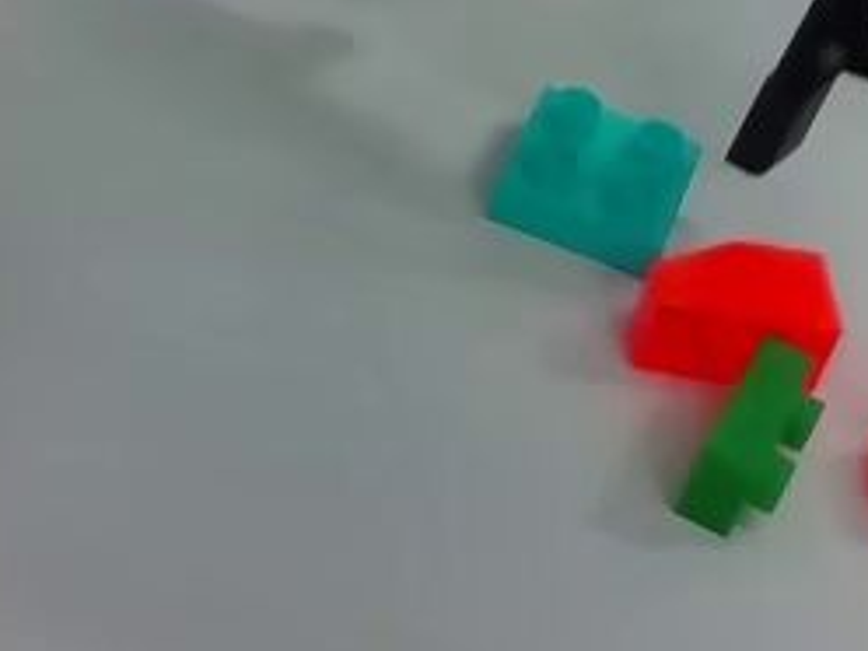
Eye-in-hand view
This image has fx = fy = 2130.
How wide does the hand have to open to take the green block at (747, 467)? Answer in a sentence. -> Measured across, the green block at (747, 467) comes to 0.012 m.
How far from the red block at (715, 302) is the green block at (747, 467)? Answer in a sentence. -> The distance of the green block at (747, 467) from the red block at (715, 302) is about 0.034 m.
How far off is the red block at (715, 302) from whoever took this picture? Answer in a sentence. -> The distance between the camera and the red block at (715, 302) comes out to 0.341 m.
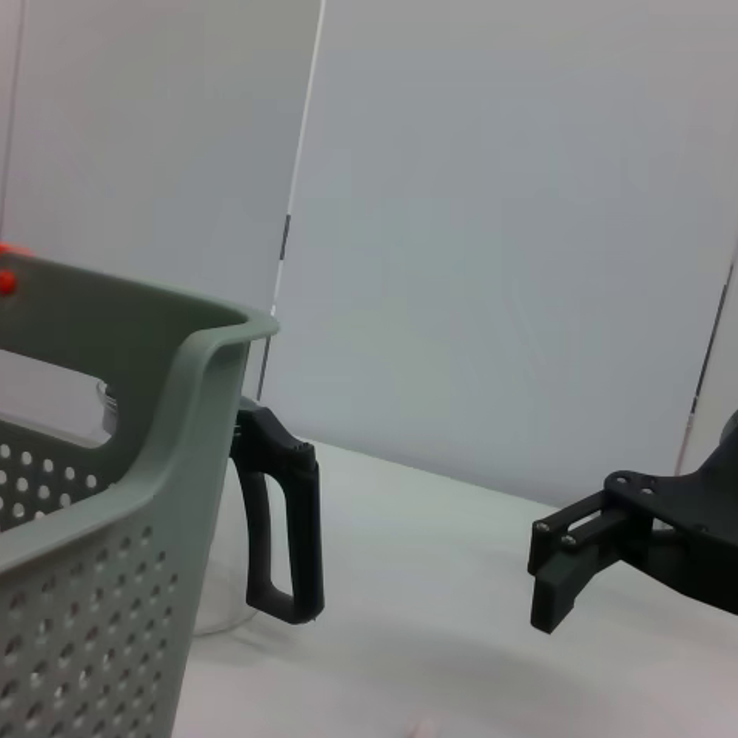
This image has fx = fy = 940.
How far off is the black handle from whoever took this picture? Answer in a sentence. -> The distance between the camera and the black handle comes out to 0.462 m.
